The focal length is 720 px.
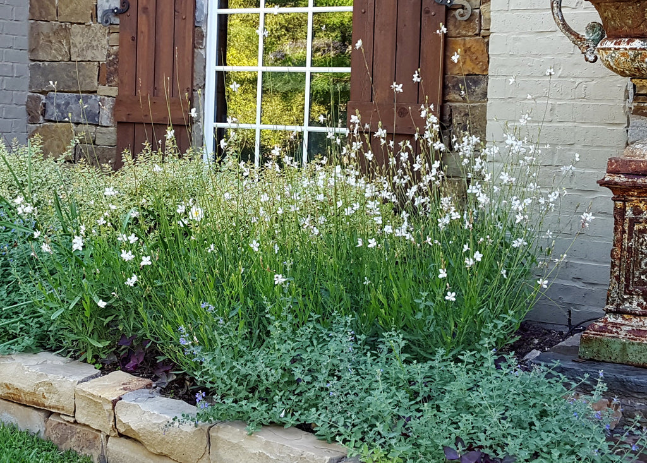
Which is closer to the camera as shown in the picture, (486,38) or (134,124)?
(486,38)

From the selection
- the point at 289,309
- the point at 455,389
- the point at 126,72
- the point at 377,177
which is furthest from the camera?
the point at 126,72

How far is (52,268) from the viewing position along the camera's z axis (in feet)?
11.3

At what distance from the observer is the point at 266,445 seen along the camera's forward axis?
2223mm

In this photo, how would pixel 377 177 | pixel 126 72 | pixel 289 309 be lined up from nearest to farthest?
pixel 289 309 → pixel 377 177 → pixel 126 72

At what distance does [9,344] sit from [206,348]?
1.04m

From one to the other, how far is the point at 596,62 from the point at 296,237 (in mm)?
1923

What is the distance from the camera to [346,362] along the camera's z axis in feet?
7.77

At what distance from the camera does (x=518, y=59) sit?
13.1 feet

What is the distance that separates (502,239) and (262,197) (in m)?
1.10

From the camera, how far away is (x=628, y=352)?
2643 mm

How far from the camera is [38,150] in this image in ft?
15.0

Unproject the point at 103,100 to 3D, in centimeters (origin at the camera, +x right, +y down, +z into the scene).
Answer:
(-172, -103, 564)

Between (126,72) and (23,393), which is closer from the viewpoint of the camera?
(23,393)

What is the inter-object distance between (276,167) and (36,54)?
12.4 feet

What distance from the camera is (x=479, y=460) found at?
2.01 m

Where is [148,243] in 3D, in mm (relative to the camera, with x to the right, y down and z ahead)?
(-764, 53, 3148)

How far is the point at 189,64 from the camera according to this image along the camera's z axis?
5.29 metres

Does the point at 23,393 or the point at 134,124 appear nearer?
the point at 23,393

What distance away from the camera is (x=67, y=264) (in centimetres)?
343

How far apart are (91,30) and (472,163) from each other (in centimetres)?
334

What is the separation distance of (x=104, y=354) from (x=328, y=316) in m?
0.98

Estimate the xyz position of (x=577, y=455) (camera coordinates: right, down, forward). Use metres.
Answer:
(0.72, 0.63, 2.04)
